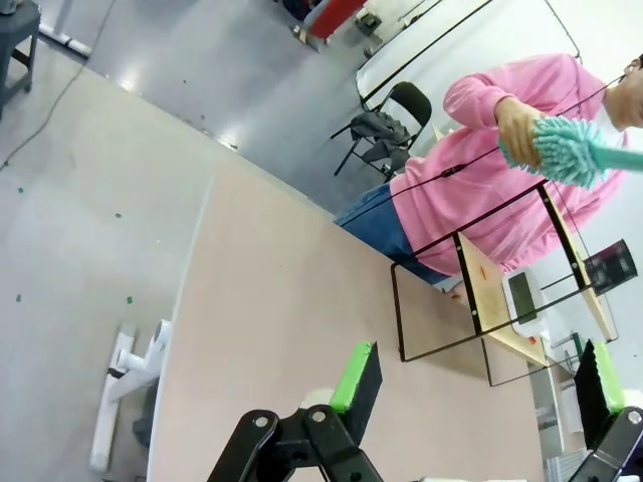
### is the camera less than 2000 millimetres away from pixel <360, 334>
Yes

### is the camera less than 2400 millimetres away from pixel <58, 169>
Yes

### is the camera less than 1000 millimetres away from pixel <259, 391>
Yes

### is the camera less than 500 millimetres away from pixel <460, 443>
No

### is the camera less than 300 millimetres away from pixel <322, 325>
No

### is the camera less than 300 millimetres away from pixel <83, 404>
No

